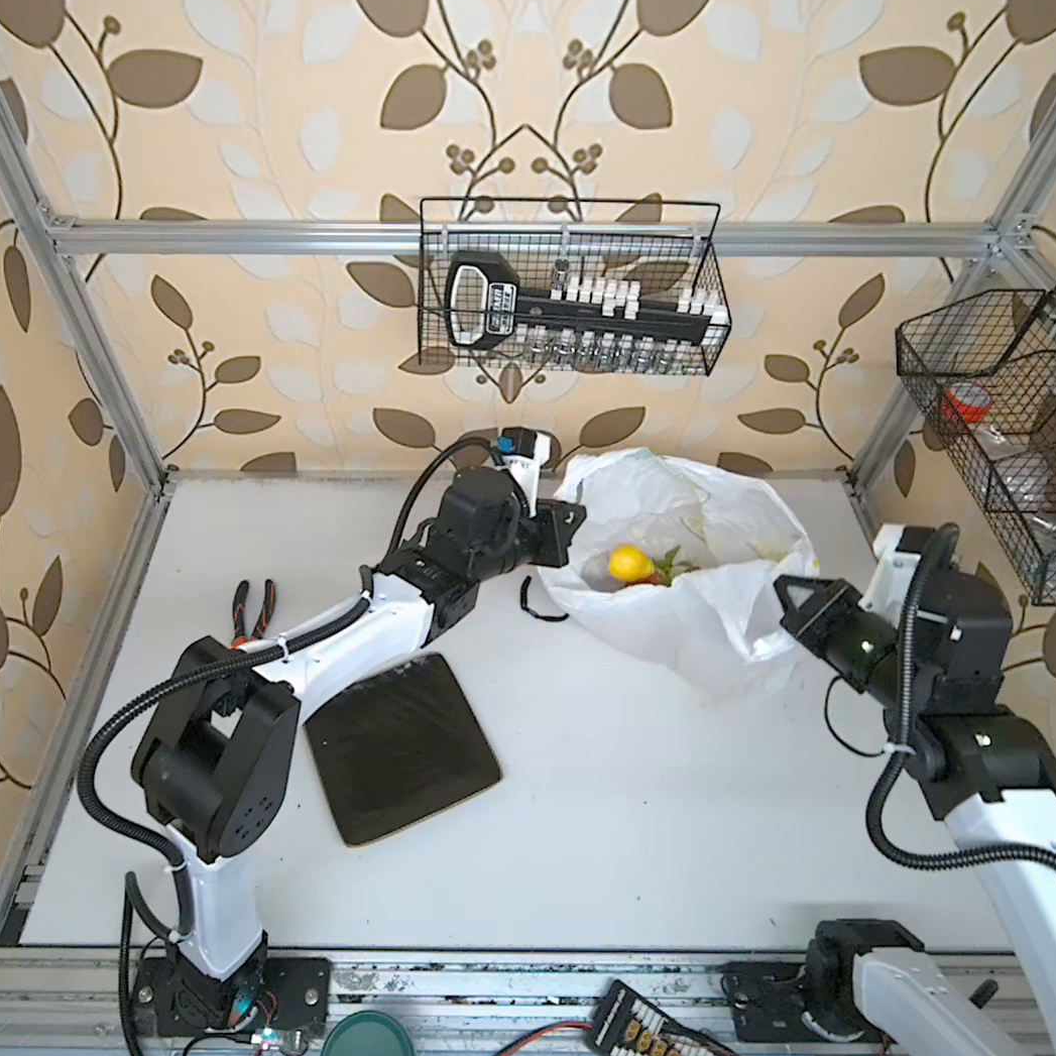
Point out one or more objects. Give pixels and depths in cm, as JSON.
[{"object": "black tool in basket", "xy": [486, 309], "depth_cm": 86.7}, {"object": "rear black wire basket", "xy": [651, 304], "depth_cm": 83.7}, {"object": "red capped clear bottle", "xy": [967, 401], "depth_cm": 89.4}]
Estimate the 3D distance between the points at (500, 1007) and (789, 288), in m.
0.941
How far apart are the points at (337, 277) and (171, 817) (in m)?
0.735
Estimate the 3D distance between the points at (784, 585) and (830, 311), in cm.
51.2
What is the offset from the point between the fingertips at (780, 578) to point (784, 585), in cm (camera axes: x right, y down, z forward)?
-0.3, 0.6, -1.6
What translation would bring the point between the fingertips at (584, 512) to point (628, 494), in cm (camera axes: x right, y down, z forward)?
6.4, -2.5, 5.7
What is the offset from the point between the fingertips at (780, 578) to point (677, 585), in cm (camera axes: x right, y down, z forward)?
-7.6, 1.2, 9.7
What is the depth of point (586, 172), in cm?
88.8
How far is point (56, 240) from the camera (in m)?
0.939
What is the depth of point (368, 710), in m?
0.951
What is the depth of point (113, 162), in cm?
88.9
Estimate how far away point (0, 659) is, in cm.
89.0
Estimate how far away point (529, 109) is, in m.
0.842
